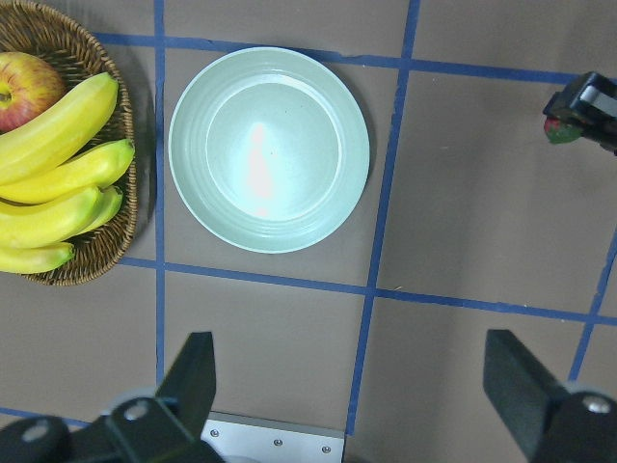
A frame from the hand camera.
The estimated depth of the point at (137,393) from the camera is 22in.
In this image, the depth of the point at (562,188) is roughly 17in.
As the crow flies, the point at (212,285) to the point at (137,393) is 7in.
